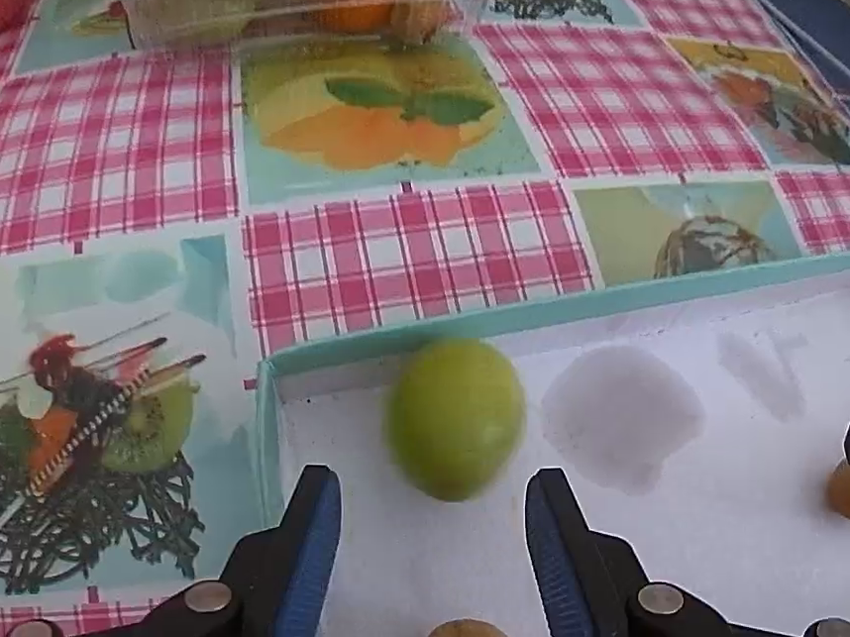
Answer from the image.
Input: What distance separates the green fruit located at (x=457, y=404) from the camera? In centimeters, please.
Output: 14 centimeters.
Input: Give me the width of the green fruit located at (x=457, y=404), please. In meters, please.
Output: 0.03 meters.
